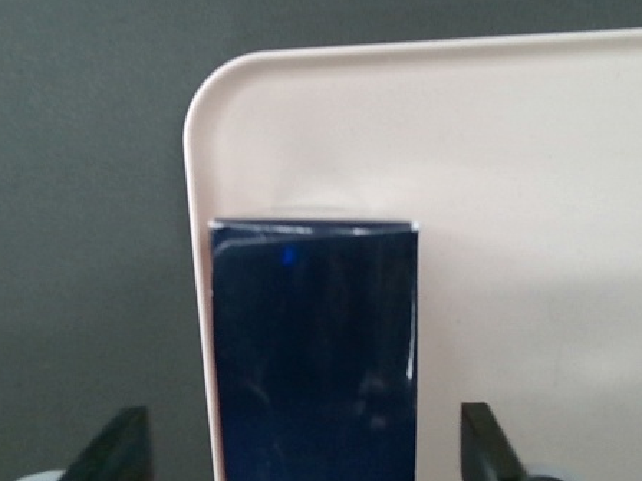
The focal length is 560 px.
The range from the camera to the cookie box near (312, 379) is 17.7 centimeters.
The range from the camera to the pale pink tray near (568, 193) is 21.4 centimeters.
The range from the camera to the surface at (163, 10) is 22.0 centimeters.
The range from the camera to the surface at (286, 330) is 17.5 centimeters.
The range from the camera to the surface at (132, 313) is 23.4 centimeters.
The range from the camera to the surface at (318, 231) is 17.2 centimeters.
